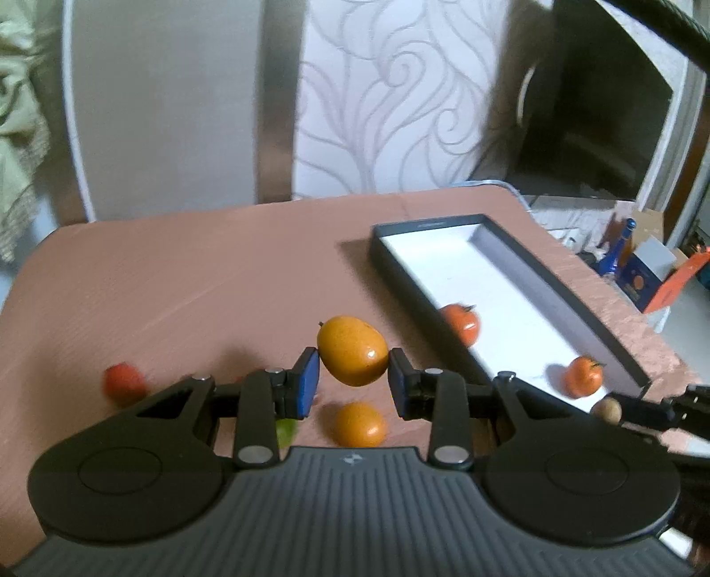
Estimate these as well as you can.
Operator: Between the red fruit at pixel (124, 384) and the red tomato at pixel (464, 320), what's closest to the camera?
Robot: red fruit
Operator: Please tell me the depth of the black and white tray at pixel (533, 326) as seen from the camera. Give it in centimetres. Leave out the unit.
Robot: 31.6
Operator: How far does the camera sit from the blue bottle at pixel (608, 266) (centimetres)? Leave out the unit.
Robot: 103.9
